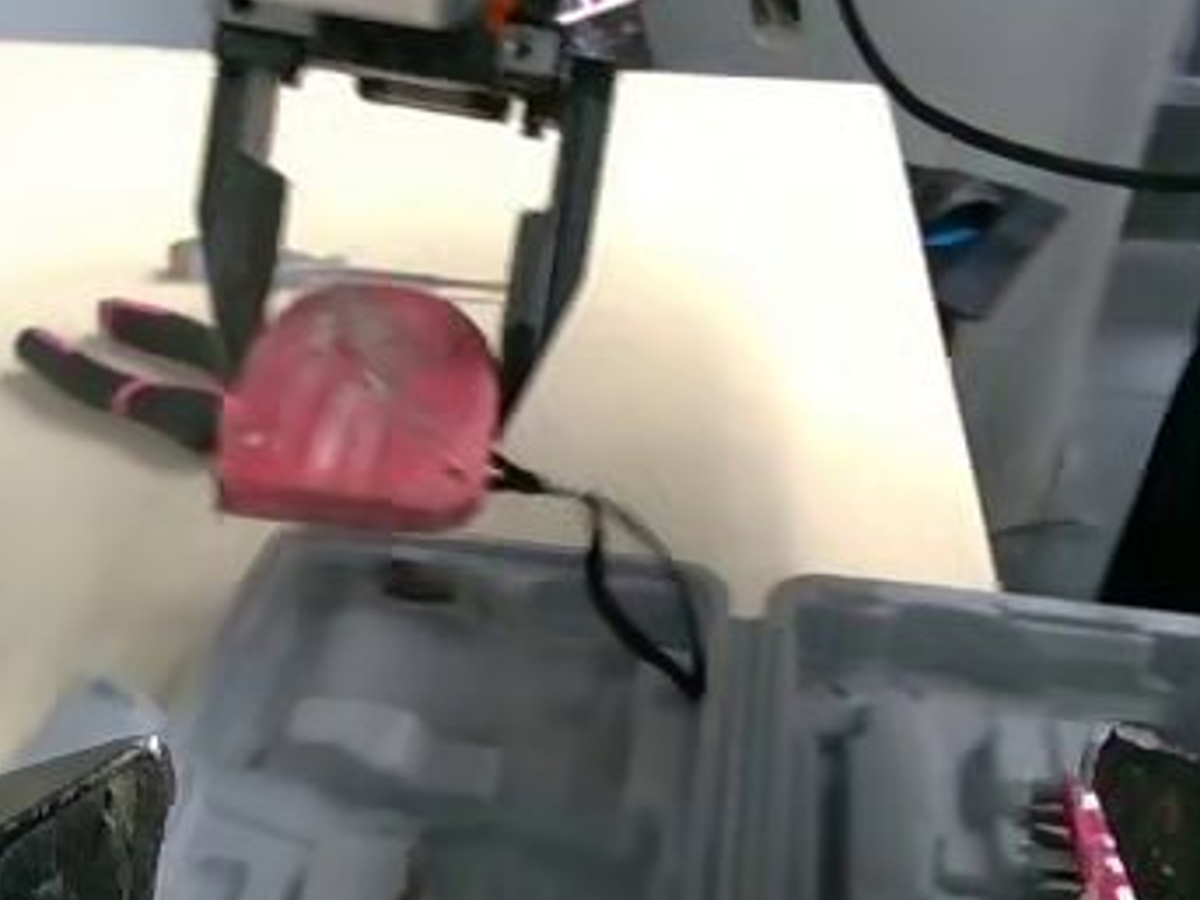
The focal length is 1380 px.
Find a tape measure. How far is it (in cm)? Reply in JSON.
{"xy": [358, 404], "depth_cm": 29.2}
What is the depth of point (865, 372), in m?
0.456
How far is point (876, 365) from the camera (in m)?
0.461
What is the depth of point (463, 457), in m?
0.291
